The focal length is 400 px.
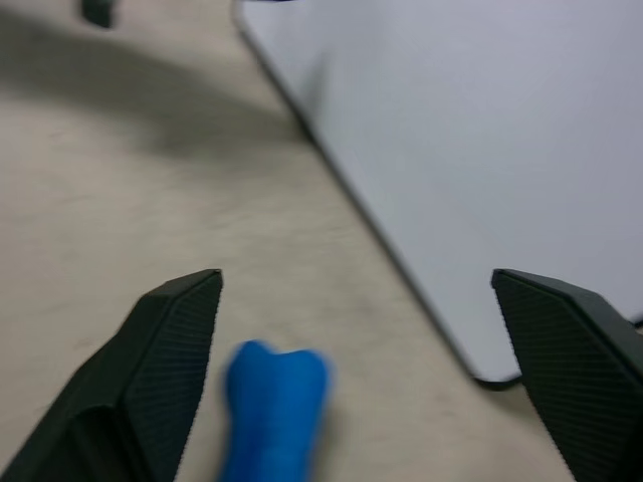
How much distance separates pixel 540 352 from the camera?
3.21 inches

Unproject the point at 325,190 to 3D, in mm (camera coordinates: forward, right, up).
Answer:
(228, 5, 29)

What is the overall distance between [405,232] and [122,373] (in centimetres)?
16.5

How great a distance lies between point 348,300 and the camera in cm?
18.7

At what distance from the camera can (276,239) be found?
0.192 metres

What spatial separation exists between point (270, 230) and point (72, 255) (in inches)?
3.32

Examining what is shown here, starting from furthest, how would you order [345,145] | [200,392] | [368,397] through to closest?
[345,145] → [368,397] → [200,392]

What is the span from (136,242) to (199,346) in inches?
3.49

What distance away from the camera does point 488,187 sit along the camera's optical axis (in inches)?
6.82

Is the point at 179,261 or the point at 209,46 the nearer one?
the point at 179,261

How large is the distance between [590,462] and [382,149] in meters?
0.166

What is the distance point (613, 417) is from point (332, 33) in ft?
0.714

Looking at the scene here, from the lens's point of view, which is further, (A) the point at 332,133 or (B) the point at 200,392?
(A) the point at 332,133

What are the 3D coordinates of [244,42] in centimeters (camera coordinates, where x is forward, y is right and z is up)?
(29.8, -5.4, 15.0)

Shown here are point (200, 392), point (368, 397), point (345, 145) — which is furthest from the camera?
point (345, 145)

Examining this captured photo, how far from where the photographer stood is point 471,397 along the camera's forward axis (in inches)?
7.09

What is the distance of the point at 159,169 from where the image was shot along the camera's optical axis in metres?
0.188

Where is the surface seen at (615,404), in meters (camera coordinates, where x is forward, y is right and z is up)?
(0.062, 0.047, -0.026)

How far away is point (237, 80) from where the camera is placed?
0.265 m

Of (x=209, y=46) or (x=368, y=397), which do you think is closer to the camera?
(x=368, y=397)

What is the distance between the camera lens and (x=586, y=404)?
0.068 metres

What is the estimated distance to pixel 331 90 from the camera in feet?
0.753

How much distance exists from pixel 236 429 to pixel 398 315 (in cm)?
9.8
